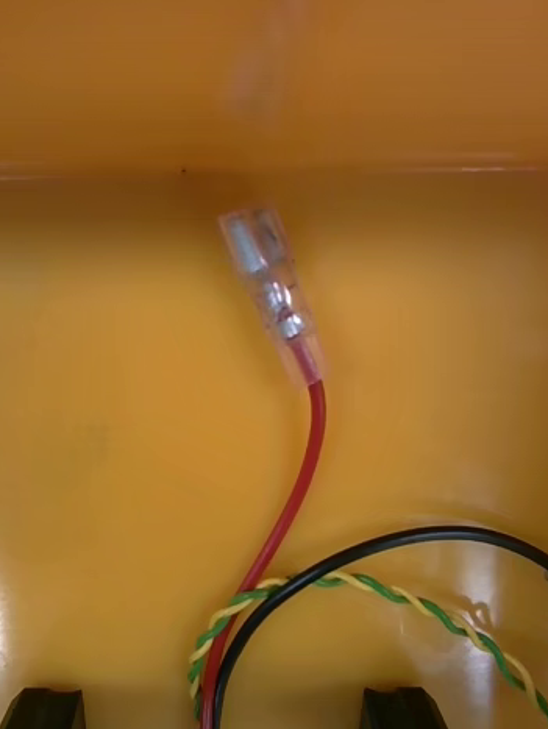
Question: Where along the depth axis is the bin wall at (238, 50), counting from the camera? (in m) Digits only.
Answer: 0.075

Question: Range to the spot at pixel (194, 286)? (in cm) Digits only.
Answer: 8.1

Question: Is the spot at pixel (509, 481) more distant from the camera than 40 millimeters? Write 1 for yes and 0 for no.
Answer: 1

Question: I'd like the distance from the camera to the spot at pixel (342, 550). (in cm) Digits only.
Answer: 9.3

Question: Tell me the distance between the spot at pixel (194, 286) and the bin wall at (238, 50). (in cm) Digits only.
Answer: 2.8

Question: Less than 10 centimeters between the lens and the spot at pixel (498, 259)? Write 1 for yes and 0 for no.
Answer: 1

